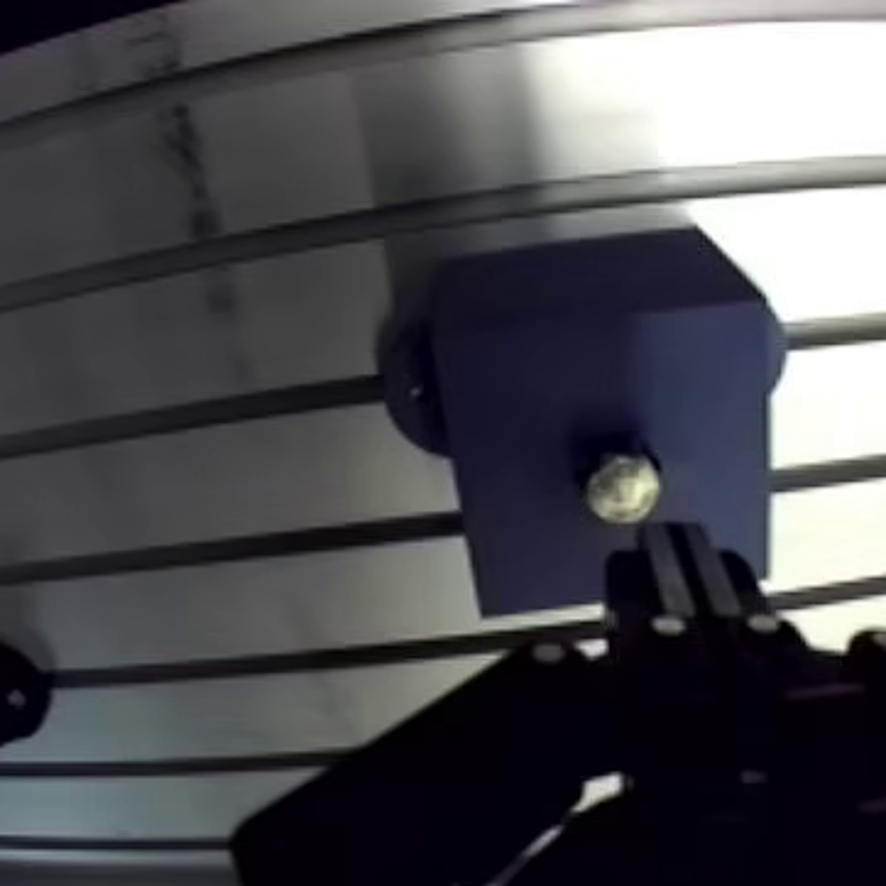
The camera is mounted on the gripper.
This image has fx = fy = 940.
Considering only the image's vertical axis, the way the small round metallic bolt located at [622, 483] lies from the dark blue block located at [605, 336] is down.
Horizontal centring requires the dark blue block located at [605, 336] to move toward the left.
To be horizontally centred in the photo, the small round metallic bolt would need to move left.
